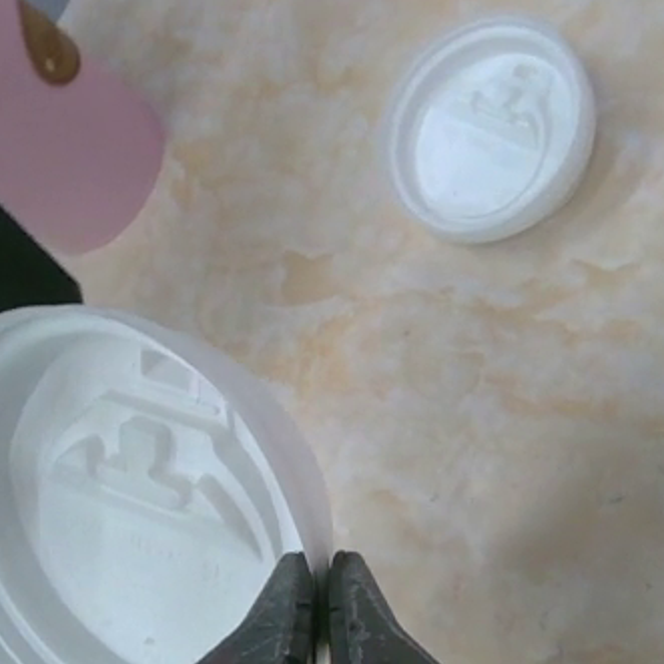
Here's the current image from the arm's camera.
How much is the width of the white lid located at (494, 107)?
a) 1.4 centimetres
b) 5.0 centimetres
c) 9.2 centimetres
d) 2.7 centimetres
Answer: c) 9.2 centimetres
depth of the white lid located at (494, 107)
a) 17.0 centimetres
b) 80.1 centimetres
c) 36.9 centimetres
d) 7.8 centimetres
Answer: c) 36.9 centimetres
